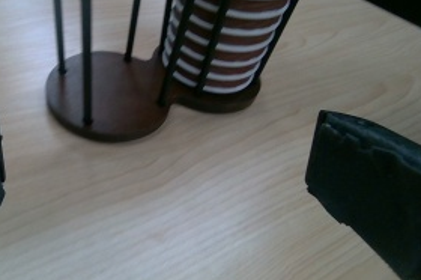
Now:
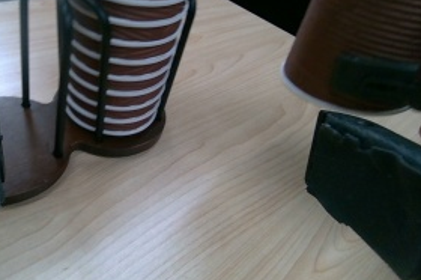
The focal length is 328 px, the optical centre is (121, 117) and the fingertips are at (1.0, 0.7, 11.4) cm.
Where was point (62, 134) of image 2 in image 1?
[166, 86]
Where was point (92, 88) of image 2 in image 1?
[201, 42]
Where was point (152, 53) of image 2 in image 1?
[268, 7]
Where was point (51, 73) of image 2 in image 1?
[146, 35]
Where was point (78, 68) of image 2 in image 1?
[190, 22]
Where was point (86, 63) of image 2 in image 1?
[200, 17]
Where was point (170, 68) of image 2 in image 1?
[276, 29]
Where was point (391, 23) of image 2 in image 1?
out of view
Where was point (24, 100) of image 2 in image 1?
[126, 55]
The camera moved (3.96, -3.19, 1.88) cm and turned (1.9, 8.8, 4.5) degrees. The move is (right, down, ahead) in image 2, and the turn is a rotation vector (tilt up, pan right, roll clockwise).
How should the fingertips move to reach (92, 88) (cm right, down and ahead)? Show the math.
In image 1: (201, 42)
Lens distortion: small
Without the rotation = (201, 42) rotated by (-1.9, -8.8, -4.5) degrees = (143, 51)
Disparity in x = 143 − 92 = 51 px
Pixels from centre = 143 − 121 = 22 px
Depth = (focal length × move right − pixels from centre × move ahead) / disparity = (328 × 3.96 − 22 × 1.88) / 51 = (1298.88 − 41.36) / 51 = 1257.52 / 51 = 24.7 cm
Right of the camera = (x − centre x) × depth / focal length = (92 − 121) × 24.7 / 328 = -2.2 cm
Down from the camera = (y − centre y) × depth / focal length = (88 − 117) × 24.7 / 328 = -2.2 cm
Offset = (right, down, depth) − fingertips = (-2.2, -2.2, 24.7) − (1.0, 0.7, 11.4) = (-3.2, -2.9, 13.3) cm
Between the fingers? no
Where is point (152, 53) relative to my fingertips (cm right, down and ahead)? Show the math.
In image 1: (268, 7)
Lens distortion: small
Without the rotation = (268, 7) rotated by (-1.9, -8.8, -4.5) degrees = (202, 16)
Disparity in x = 202 − 152 = 50 px
Pixels from centre = 202 − 121 = 81 px
Depth = (focal length × move right − pixels from centre × move ahead) / disparity = (328 × 3.96 − 81 × 1.88) / 50 = (1298.88 − 152.28) / 50 = 1146.6 / 50 = 22.9 cm
Right of the camera = (x − centre x) × depth / focal length = (152 − 121) × 22.9 / 328 = 2.2 cm
Down from the camera = (y − centre y) × depth / focal length = (53 − 117) × 22.9 / 328 = -4.5 cm
Offset = (right, down, depth) − fingertips = (2.2, -4.5, 22.9) − (1.0, 0.7, 11.4) = (1.2, -5.2, 11.5) cm
Between the fingers? no
